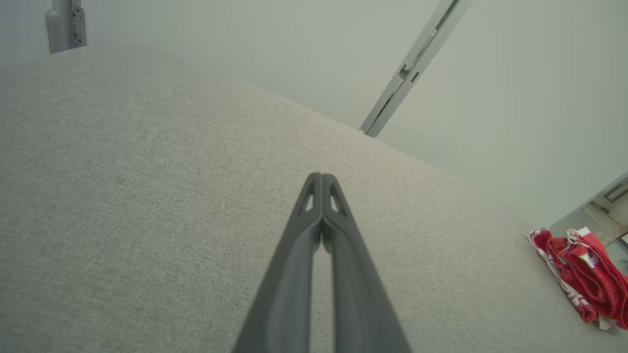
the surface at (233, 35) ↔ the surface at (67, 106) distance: 0.60 m.
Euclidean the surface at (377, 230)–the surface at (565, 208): 1.30 m.
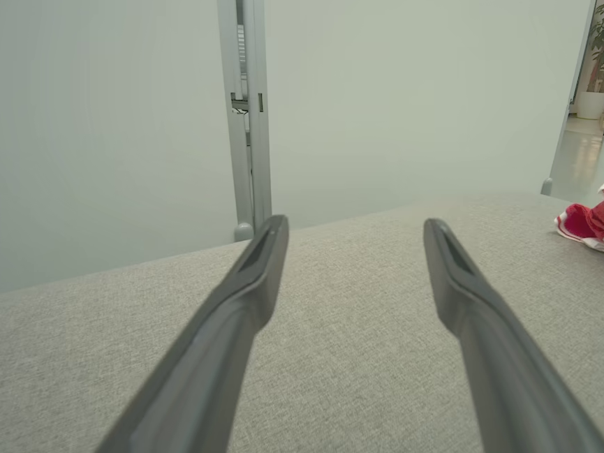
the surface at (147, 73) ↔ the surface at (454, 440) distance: 0.64 m.
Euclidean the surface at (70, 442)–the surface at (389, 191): 0.78 m.
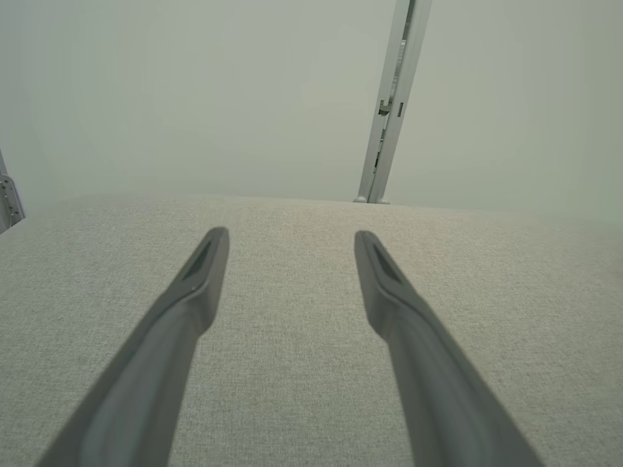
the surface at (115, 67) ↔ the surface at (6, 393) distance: 0.75 m.
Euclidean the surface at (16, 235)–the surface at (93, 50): 0.54 m.
